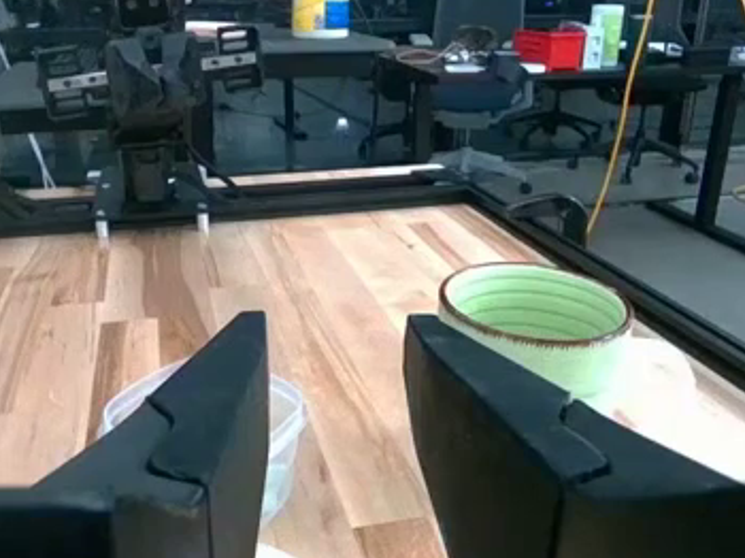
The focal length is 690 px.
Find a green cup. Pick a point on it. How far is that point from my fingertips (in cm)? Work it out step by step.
Where the fingertips would meet: pixel (347, 339), depth ≈ 10.9 cm
Green cup: pixel (535, 312), depth ≈ 36.4 cm
Forward = object depth - fingertip depth = 36.4 - 10.9 = 25.5 cm
Right of the fingertips ≈ 12.4 cm
Down from the fingertips ≈ 2.9 cm
Total distance = √(forward² + right² + down²) = √(25.5² + 12.4² + 2.9²) = 28.5 cm
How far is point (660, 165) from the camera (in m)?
3.991
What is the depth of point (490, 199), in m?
0.788
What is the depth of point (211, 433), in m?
0.068
